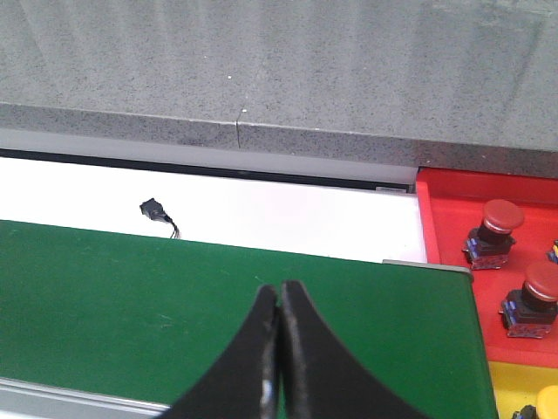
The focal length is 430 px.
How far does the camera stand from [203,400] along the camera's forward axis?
6.5 cm

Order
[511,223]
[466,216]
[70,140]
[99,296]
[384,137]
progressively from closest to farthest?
[99,296] < [511,223] < [384,137] < [466,216] < [70,140]

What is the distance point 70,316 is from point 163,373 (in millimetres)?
97

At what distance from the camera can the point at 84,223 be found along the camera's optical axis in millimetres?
525

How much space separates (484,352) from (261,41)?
1.749ft

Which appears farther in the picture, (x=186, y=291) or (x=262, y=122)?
(x=262, y=122)

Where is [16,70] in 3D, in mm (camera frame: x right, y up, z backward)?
(-364, 181, -607)

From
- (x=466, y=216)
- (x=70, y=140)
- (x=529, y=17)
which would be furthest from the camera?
(x=529, y=17)

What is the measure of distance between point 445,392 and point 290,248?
0.228 metres

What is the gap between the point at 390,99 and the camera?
55.0cm

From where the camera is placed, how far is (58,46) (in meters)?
0.661

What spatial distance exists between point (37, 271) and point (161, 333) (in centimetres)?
13.6

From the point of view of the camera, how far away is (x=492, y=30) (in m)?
0.710

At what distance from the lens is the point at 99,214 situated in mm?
535

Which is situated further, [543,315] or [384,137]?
[384,137]

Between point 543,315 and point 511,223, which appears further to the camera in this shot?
point 511,223

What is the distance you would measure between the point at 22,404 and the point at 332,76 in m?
0.502

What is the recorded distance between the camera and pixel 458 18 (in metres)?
0.744

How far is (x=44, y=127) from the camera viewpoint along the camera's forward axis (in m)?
0.558

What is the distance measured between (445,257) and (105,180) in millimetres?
441

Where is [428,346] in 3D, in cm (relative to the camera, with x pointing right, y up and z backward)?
(11.8, -11.4, -33.6)

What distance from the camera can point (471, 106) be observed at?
0.538m

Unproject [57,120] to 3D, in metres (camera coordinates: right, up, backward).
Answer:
(-0.276, 0.100, -0.545)
